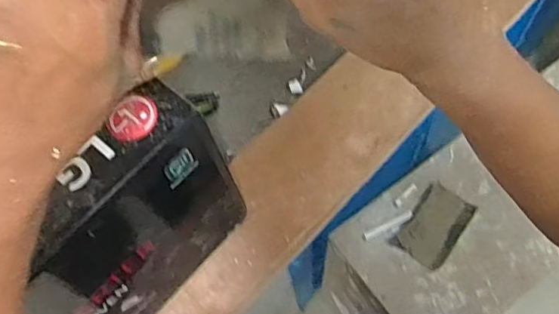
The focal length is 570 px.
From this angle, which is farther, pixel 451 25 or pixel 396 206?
pixel 396 206

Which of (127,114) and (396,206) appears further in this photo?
(396,206)

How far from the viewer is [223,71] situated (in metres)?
0.881

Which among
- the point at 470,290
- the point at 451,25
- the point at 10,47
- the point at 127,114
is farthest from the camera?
the point at 470,290

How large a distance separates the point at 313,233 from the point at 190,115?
12.57 inches

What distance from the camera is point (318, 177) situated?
823 millimetres

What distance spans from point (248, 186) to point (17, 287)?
0.526m

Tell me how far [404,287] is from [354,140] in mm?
281

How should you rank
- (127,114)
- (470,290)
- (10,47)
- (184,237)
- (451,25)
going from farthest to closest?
(470,290)
(184,237)
(127,114)
(451,25)
(10,47)

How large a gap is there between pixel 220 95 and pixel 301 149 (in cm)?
15.9

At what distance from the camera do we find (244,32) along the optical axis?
39.8cm

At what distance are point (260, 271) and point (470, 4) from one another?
557mm

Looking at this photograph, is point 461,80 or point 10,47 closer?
point 10,47

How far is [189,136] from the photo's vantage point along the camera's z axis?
56.5 centimetres

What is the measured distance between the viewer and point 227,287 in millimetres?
780

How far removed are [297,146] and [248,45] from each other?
45.7cm

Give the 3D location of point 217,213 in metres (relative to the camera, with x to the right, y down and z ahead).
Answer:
(-0.077, 0.071, 0.713)

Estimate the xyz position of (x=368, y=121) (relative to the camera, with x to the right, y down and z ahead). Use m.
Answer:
(0.135, -0.054, 0.857)

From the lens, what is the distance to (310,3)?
28.7 cm

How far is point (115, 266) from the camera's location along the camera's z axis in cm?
61.3

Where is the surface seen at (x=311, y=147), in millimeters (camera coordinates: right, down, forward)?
(48, -14, 848)

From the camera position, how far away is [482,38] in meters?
0.306

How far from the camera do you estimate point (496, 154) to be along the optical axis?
0.365m
